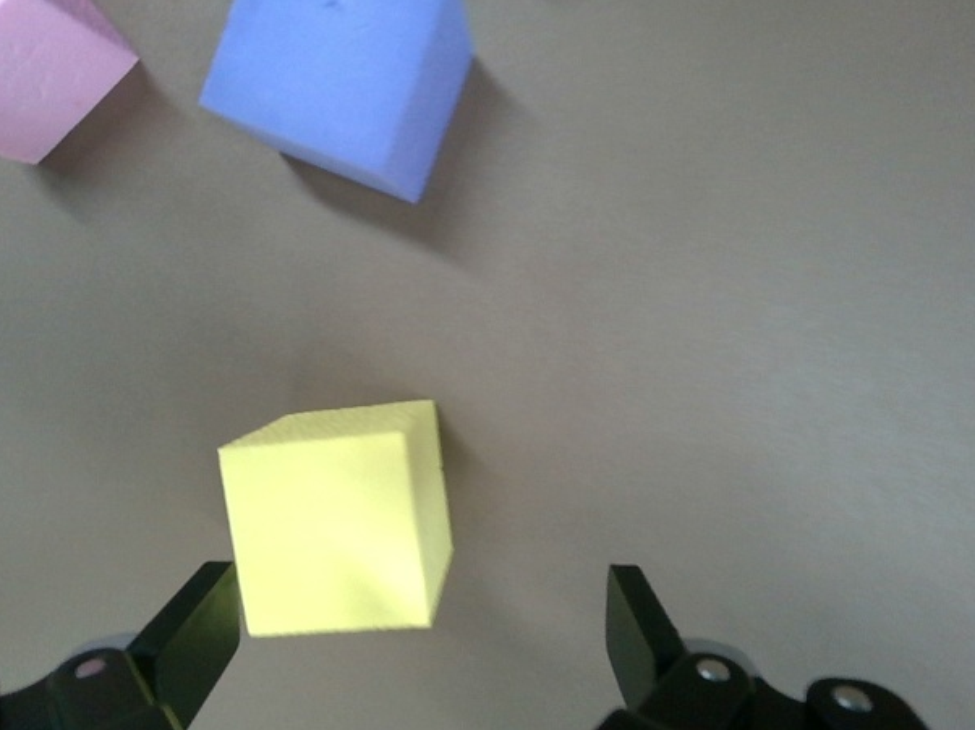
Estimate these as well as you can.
[INFO] L/R of the yellow block at pixel [336, 492] w.r.t. gripper: left
[INFO] the purple block at pixel [29, 55] lateral position vs fingertips (centimetres): left: 14
[INFO] measured fingertip distance to the blue block at pixel [339, 63] (centimetres): 15
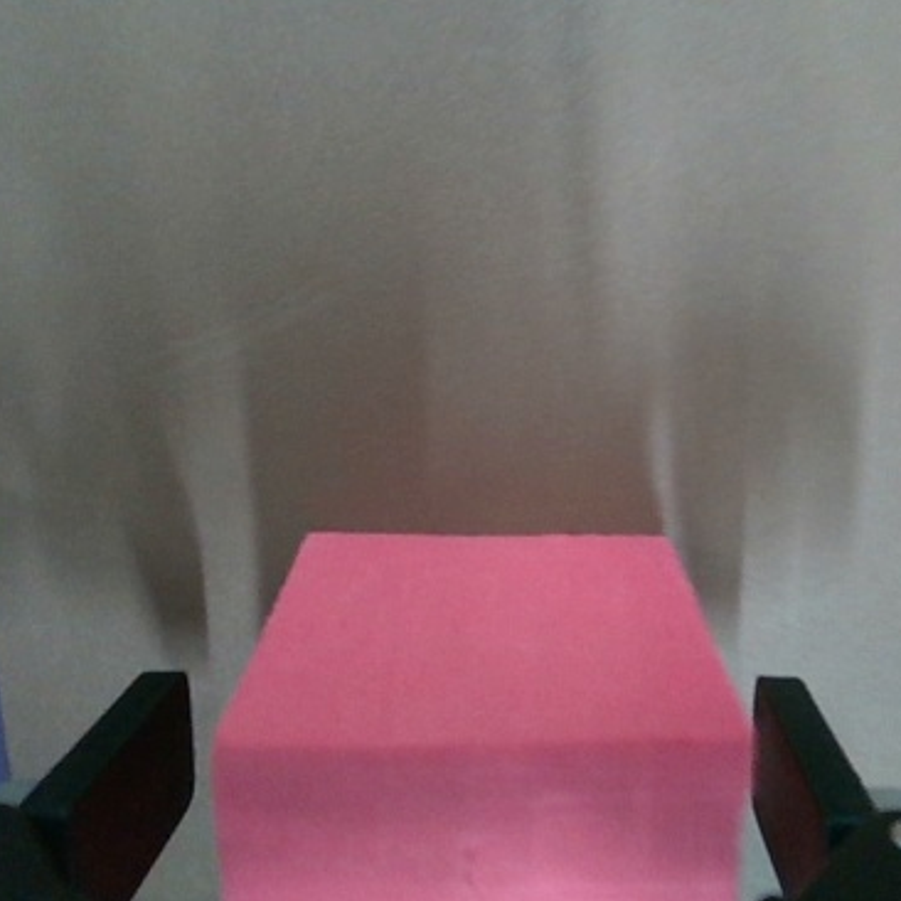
[INFO] measured fingertip distance to the pink cube at pixel [483, 734] (centimetres): 6
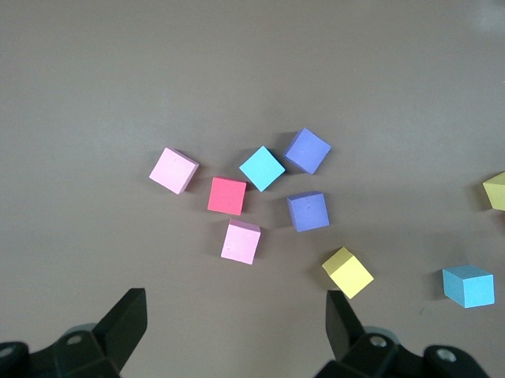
[INFO] measured fingertip distance to the light blue block at pixel [262, 168] (centimetres): 40
